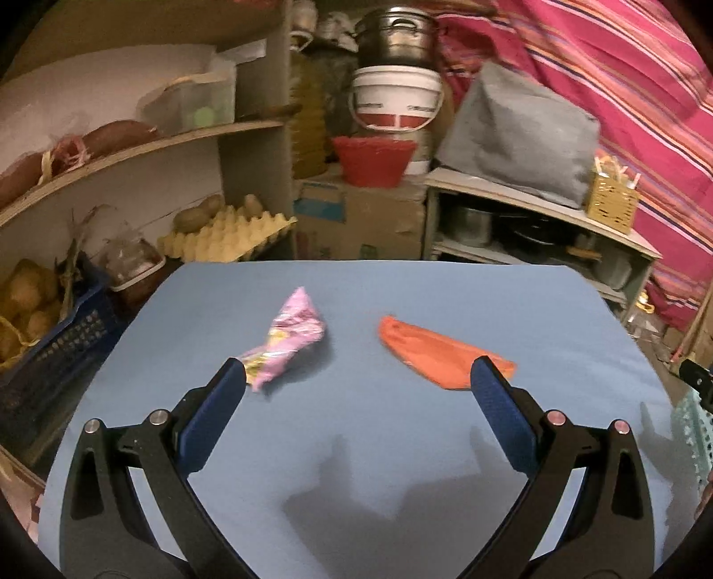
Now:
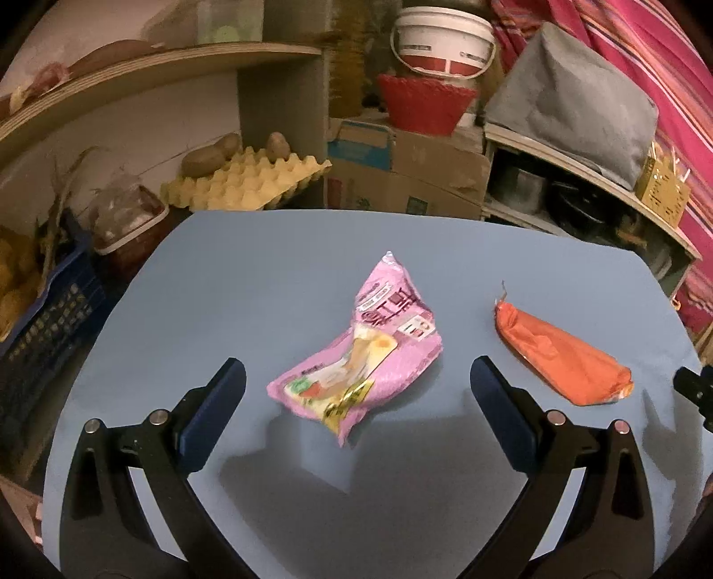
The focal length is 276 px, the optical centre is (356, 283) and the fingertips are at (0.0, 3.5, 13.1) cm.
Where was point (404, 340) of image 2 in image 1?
[295, 335]
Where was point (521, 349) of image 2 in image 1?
[394, 348]
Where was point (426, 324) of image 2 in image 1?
[316, 328]
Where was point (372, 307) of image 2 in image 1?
[284, 319]
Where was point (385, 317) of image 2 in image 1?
[290, 324]
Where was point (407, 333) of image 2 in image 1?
[298, 332]
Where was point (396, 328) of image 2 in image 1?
[293, 329]
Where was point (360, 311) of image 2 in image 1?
[275, 322]
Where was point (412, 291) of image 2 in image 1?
[315, 310]
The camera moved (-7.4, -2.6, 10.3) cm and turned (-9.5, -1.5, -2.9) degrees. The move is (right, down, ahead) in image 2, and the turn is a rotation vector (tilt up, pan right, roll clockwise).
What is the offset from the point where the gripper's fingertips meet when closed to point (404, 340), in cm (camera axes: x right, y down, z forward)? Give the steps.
Same point in image 1: (295, 335)
Lens distortion: small
Corrected for the turn = (295, 335) rotated by (9.5, 1.5, 2.9) degrees = (302, 286)
Parallax in x = 302 - 404 = -102 px
Pixels from centre = 302 - 356 = -54 px
Depth = (focal length · move right - pixels from centre · move ahead) / parallax = (276 · (-7.4) - (-54) · 10.3) / (-102) = (-2042.4 - (-556.2)) / (-102) = -1486.2 / (-102) = 14.6 cm
Right of the camera = (x - centre x) · depth / focal length = (404 - 356) · 14.6 / 276 = 2.5 cm
Down from the camera = (y - centre y) · depth / focal length = (340 - 283) · 14.6 / 276 = 3.0 cm
Offset = (right, down, depth) - fingertips = (2.5, 3.0, 14.6) - (0.0, 3.5, 13.1) = (2.5, -0.5, 1.5) cm
Between the fingers? maybe
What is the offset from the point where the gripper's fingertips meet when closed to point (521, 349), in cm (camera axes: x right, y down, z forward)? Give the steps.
Same point in image 1: (394, 348)
Lens distortion: too large to triangulate
Estimated depth ≈ 16.2 cm
Right of the camera ≈ 11.4 cm
Down from the camera ≈ 4.5 cm
Offset = (right, down, depth) - fingertips = (11.4, 4.5, 16.2) - (0.0, 3.5, 13.1) = (11.4, 1.0, 3.1) cm
Between the fingers? no
